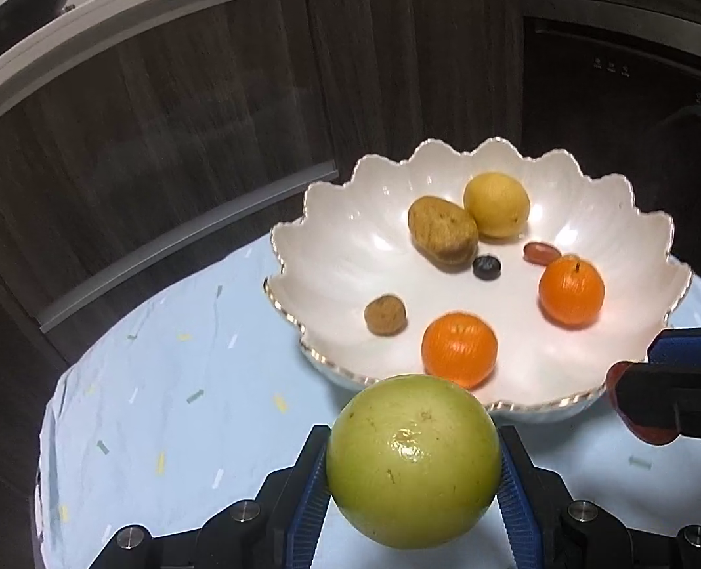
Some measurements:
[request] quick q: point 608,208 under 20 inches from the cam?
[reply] yes
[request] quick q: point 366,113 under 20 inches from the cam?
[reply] no
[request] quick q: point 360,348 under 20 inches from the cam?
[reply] yes
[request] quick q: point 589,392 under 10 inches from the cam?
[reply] yes
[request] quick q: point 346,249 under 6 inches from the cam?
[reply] no
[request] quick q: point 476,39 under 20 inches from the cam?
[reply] no
